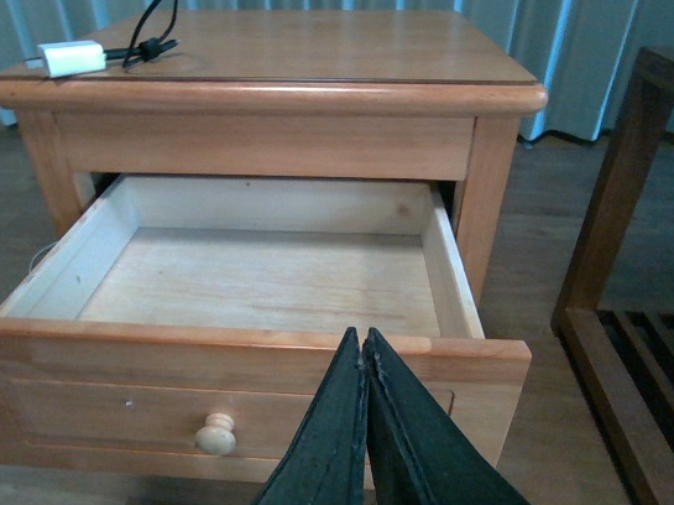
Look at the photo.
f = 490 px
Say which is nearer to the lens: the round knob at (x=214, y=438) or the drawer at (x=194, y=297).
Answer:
Pretty sure it's the round knob.
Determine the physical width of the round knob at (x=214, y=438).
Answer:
It measures about 2.2 cm.
